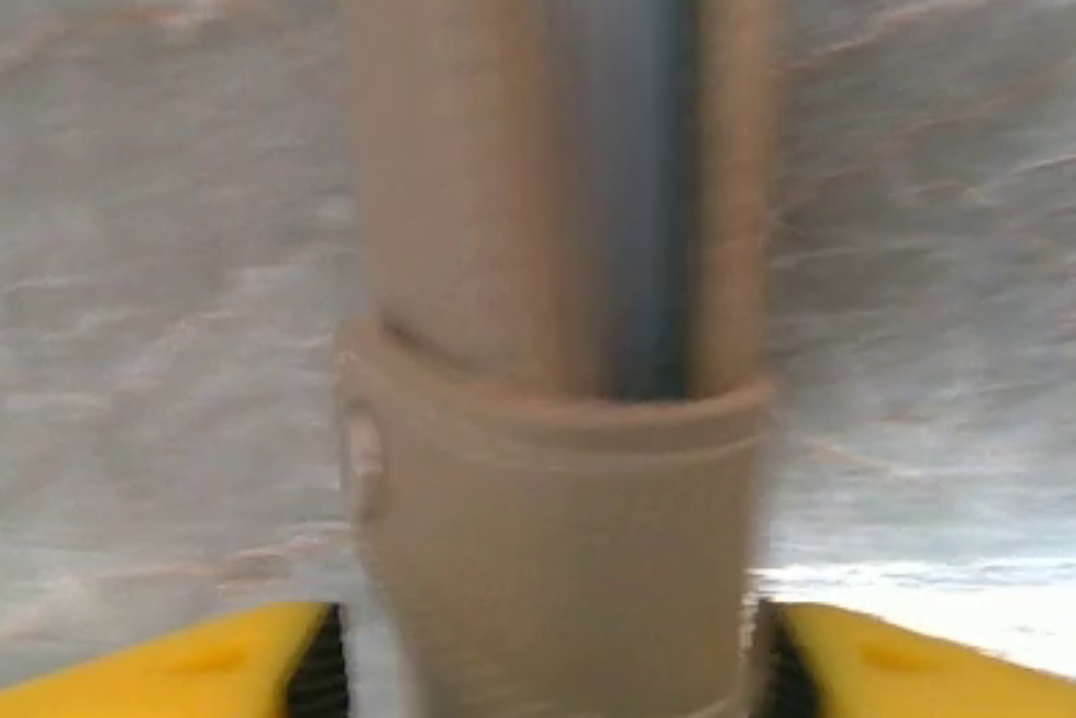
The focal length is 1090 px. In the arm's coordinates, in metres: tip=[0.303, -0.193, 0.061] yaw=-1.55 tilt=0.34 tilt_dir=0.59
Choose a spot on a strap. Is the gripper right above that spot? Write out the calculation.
Strap: pixel (553, 545)
Spot straight below the gripper: (549, 653)
Gap right in the picture ≈ 0.001 m
Gap up in the picture ≈ 0.013 m
Picture right, in the arm's axes = (cos(yaw), sin(yaw)) = (cos(-1.55), sin(-1.55)) = (0.021, -1.000)
Picture up, in the arm's axes = (-sin(yaw), cos(yaw)) = (1.000, 0.021)
Move = gap right × picture right + gap up × picture up = 0.001 × (0.021, -1.000) + 0.013 × (1.000, 0.021) = (0.013, -0.001) m
Goal = tip + move = (0.303, -0.193) + (0.013, -0.001) = (0.316, -0.194) m
Length of the move = √(0.013² + (-0.001)²) = 0.013 m
Lined up (within 0.02 m)? 0.013 < 0.02, so yes
